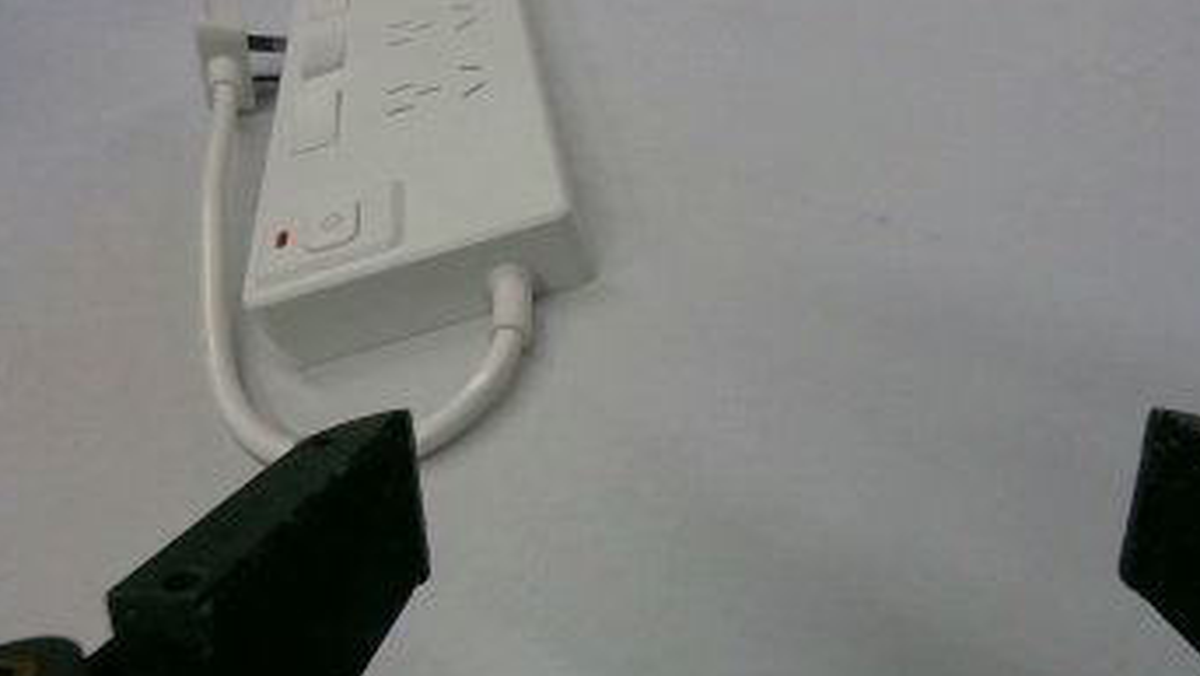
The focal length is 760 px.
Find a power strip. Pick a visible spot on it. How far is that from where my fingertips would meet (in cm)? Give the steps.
Where the fingertips would meet: pixel (762, 429), depth ≈ 11.2 cm
Power strip: pixel (418, 187), depth ≈ 20.5 cm
Ahead = object depth − fingertip depth = 20.5 − 11.2 = 9.3 cm
Right of the fingertips ≈ -8.6 cm
Down from the fingertips ≈ -6.0 cm
Straight-line distance = √(ahead² + right² + down²) = √(9.3² + (-8.6)² + (-6.0)²) = 14.0 cm
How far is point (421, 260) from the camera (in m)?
0.190
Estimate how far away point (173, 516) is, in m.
0.182
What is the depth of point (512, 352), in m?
0.186
